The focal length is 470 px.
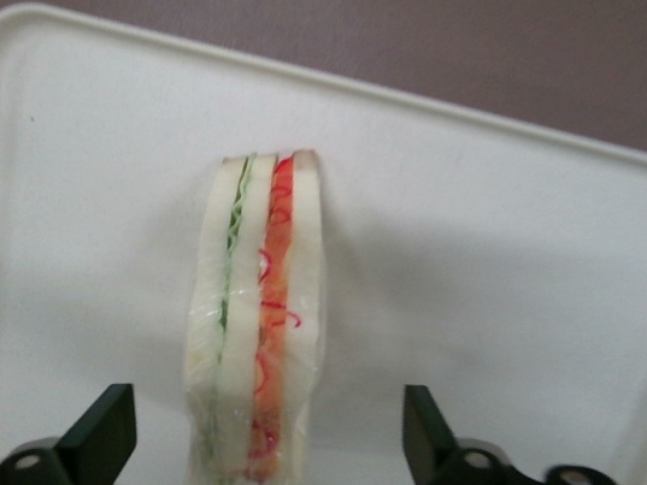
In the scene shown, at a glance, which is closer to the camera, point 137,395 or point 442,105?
point 442,105

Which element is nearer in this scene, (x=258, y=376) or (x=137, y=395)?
(x=258, y=376)

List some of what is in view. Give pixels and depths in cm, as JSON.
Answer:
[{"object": "cream tray", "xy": [498, 261], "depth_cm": 23.6}, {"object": "sandwich", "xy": [257, 333], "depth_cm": 17.0}]

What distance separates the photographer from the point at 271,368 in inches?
6.38

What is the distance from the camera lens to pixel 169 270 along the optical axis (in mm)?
238

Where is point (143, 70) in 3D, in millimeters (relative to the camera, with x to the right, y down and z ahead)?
(-85, -81, 217)

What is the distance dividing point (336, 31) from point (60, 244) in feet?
0.569

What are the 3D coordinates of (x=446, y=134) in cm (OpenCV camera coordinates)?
(5.8, -5.1, 22.3)

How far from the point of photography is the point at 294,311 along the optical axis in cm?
17.6

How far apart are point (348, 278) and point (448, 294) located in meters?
0.051

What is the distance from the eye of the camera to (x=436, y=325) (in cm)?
24.3

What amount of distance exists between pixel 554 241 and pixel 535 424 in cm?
10.1

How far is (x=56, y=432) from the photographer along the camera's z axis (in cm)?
25.9

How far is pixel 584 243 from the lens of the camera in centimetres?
23.4

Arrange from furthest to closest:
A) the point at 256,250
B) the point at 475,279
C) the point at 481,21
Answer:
the point at 475,279 → the point at 481,21 → the point at 256,250

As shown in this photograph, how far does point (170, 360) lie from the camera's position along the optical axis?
0.249m

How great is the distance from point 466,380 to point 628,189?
123mm

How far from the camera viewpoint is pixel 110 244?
0.235 meters
